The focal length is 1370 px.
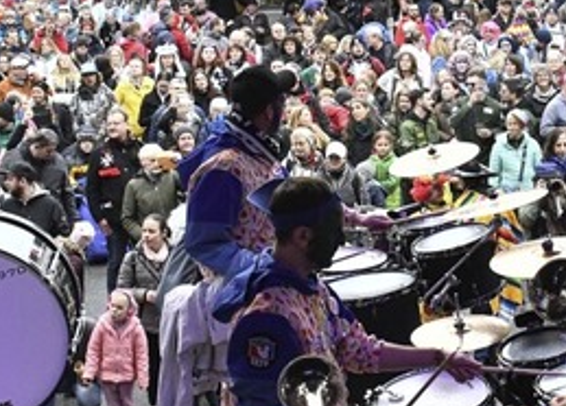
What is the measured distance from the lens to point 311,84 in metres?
14.4

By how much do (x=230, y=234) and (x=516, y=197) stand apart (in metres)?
1.81

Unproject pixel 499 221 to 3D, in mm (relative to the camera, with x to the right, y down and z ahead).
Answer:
(1176, 104, 7416)

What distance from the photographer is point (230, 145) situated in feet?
17.1

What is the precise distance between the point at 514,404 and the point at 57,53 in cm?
1263

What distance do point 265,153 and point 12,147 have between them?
7.38 meters

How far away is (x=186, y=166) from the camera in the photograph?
5.65 metres

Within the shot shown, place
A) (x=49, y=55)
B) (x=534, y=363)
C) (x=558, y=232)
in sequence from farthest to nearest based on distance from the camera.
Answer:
(x=49, y=55), (x=558, y=232), (x=534, y=363)

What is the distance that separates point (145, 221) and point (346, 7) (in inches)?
538

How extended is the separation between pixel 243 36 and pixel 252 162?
35.8ft

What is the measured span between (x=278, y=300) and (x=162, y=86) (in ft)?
33.6

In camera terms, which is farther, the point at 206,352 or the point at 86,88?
the point at 86,88

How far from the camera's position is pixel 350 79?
14.2 metres

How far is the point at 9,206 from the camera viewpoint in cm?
941

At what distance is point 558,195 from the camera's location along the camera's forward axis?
7649 millimetres

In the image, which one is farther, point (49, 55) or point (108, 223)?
point (49, 55)

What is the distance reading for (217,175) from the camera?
5.05 meters

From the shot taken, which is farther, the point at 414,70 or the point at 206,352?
the point at 414,70

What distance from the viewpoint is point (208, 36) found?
1836cm

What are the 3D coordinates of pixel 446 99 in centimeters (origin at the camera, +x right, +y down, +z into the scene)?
(147, -93, 1224)

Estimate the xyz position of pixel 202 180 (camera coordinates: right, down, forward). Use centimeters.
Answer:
(-29, -9, 507)

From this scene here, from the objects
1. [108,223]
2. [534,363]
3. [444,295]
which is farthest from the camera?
[108,223]

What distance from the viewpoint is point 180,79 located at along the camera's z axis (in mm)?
14390
